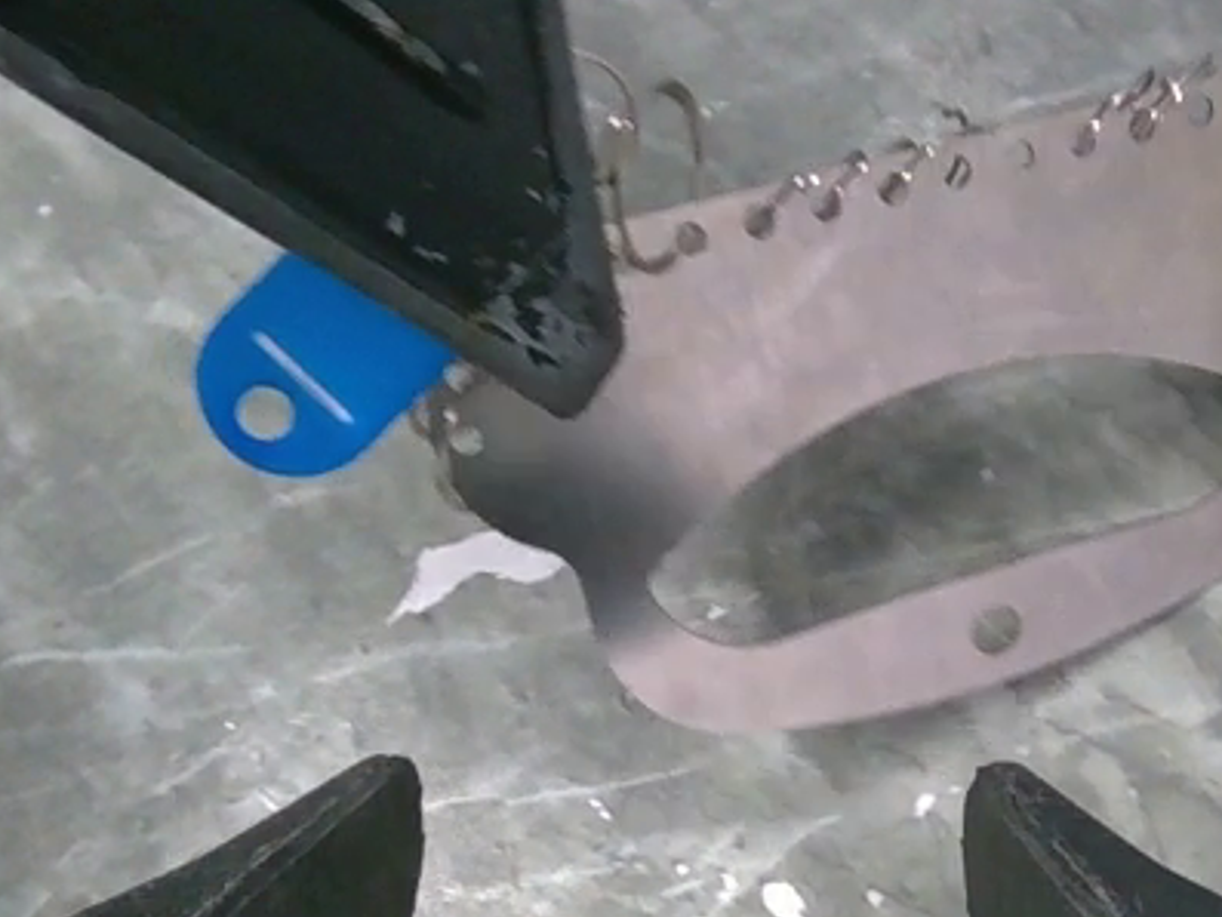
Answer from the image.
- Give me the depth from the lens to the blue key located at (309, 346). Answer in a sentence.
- In this image, the depth of the blue key located at (309, 346) is roughly 151mm.
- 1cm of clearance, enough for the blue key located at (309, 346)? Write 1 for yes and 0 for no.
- 0
